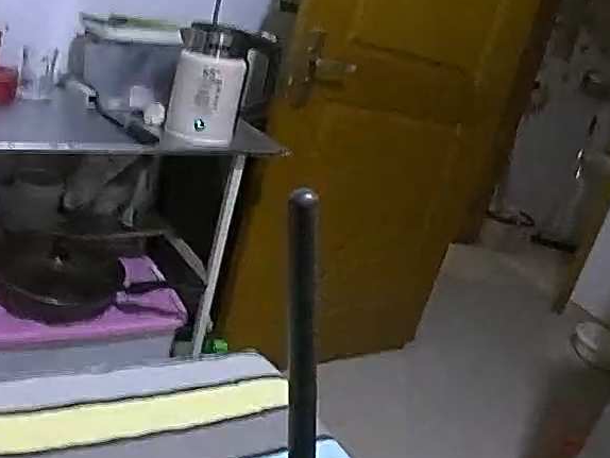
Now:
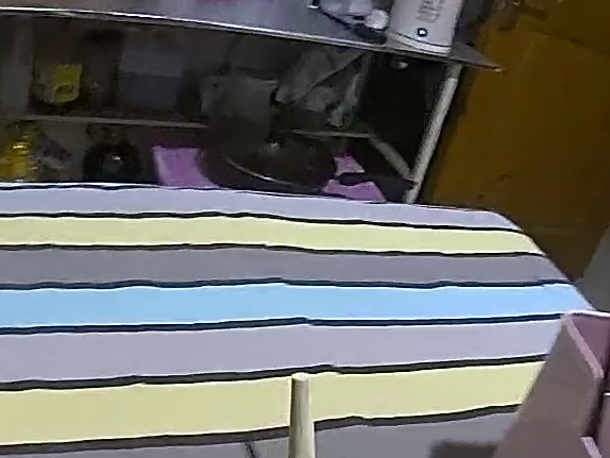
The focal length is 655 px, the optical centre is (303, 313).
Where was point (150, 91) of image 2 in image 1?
out of view
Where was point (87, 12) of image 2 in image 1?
out of view
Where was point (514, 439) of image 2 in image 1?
out of view
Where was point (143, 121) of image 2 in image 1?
out of view
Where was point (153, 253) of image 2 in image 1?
out of view
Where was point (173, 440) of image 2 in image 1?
out of view
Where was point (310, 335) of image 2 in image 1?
out of view
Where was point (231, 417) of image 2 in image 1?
out of view
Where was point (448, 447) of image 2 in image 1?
out of view
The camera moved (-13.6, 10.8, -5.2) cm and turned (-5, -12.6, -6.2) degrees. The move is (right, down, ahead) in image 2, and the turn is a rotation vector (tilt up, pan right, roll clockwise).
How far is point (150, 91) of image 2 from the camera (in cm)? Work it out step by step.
Same point in image 1: out of view, so can't triangulate
Depth by eye ≈ 149.2 cm
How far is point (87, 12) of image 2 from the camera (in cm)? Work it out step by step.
Same point in image 1: out of view, so can't triangulate
Depth by eye ≈ 102.3 cm
